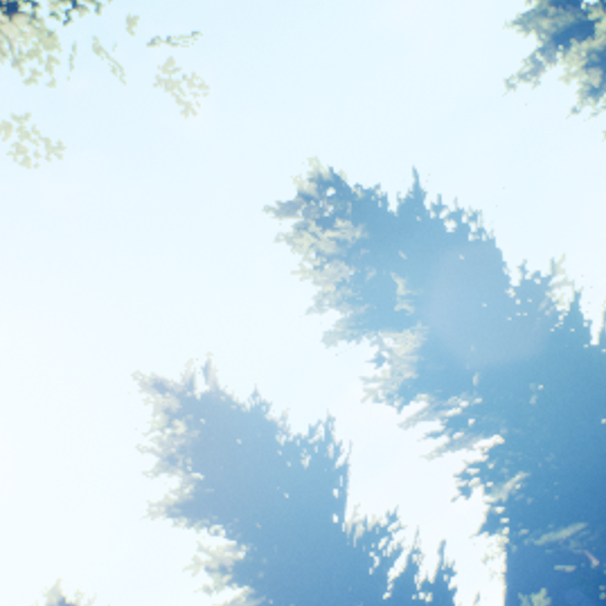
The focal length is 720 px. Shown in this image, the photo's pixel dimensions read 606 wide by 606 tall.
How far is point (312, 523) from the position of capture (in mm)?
12217

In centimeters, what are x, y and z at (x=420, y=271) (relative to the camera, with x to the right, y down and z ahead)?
(212, -53, 1260)

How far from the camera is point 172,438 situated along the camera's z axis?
49.6ft

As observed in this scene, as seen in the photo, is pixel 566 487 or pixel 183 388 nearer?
pixel 566 487

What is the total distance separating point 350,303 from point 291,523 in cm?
399

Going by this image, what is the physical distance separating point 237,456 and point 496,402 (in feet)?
16.9

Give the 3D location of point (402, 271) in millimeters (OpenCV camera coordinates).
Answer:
(1791, -528, 12538)

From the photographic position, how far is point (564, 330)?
11.5 m

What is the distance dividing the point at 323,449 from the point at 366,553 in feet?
6.54

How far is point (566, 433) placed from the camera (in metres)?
10.5

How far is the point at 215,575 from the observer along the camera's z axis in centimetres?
1219

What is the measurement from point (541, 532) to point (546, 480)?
1057 millimetres

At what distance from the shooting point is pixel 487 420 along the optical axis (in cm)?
1067

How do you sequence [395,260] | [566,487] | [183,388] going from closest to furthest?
[566,487] < [395,260] < [183,388]

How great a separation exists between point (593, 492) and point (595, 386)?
1.44m

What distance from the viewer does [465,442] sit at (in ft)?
40.5

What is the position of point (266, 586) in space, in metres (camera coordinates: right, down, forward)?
(-0.57, 4.96, 12.42)

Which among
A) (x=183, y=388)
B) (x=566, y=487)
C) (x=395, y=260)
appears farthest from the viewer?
(x=183, y=388)

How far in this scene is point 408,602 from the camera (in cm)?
1202

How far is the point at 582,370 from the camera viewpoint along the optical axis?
31.1 ft

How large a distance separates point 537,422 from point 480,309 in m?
2.24
